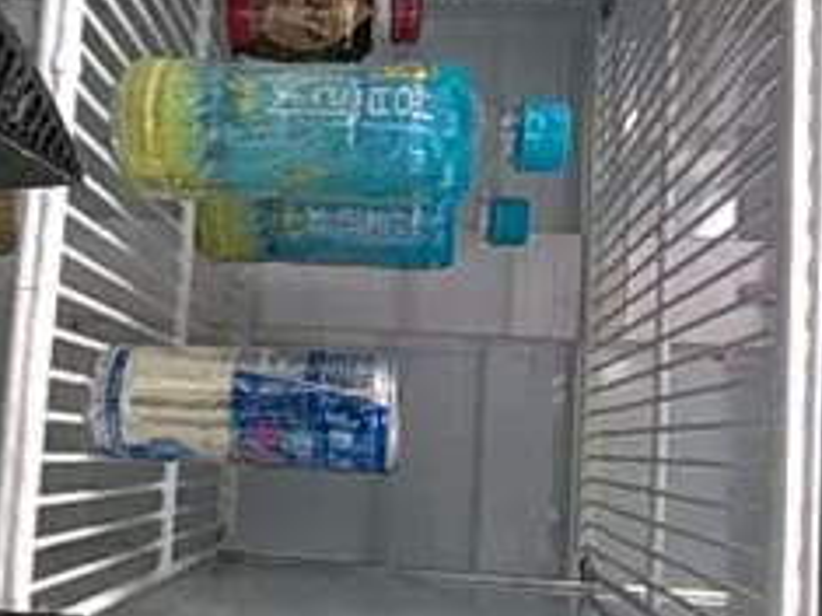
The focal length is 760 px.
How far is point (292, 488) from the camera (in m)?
0.622
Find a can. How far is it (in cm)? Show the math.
Pixel: (253, 407)
Edge pixels: (93, 398), (397, 414)
Apparent span = sqrt((397 - 93)^2 + (414 - 398)^2) = 304 px
Real span ≈ 13.2 cm
Depth = focal length * real span / apparent span = 760 * 13.2 / 304 = 33.0 cm
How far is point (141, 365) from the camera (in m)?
0.333
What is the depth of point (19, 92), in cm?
14.8
